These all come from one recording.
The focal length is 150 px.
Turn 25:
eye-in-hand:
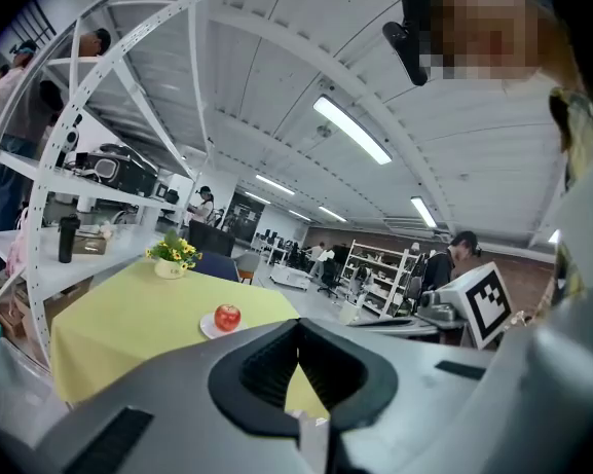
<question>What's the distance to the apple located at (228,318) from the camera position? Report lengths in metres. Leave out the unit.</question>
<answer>0.4</answer>
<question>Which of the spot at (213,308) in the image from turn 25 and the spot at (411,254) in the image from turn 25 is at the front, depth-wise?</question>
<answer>spot at (213,308) in the image from turn 25</answer>
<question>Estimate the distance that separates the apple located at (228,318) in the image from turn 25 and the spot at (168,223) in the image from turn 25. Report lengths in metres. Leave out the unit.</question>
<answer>6.0</answer>
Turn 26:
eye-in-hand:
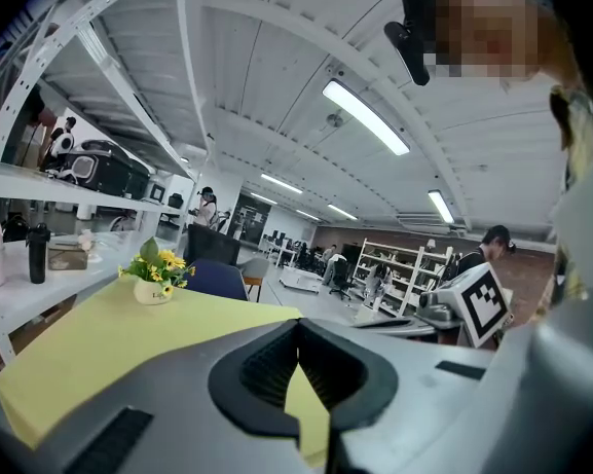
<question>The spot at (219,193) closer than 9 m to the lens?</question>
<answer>yes</answer>
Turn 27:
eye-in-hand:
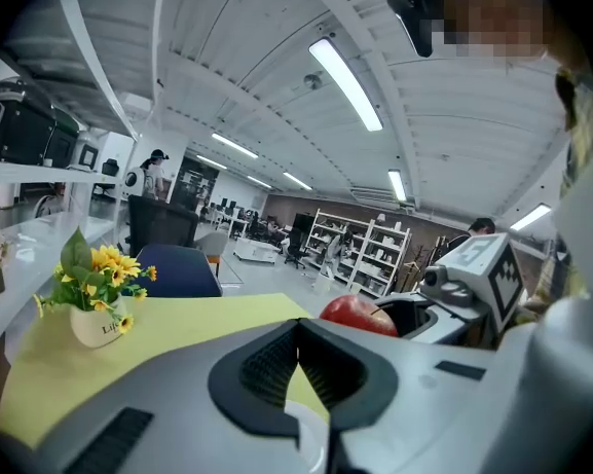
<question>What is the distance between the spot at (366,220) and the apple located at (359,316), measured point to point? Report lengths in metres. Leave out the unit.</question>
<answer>4.8</answer>
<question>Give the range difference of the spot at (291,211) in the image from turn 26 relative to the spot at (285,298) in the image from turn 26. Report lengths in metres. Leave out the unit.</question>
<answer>2.2</answer>
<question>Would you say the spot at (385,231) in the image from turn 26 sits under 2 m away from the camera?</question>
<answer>no</answer>
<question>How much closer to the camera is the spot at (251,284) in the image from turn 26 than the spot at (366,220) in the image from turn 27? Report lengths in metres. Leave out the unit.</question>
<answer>2.5</answer>
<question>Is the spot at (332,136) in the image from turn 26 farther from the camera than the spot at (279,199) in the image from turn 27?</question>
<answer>no</answer>
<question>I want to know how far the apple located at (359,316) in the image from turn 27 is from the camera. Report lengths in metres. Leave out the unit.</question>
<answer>0.1</answer>
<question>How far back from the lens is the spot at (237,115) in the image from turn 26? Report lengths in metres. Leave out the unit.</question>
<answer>2.3</answer>
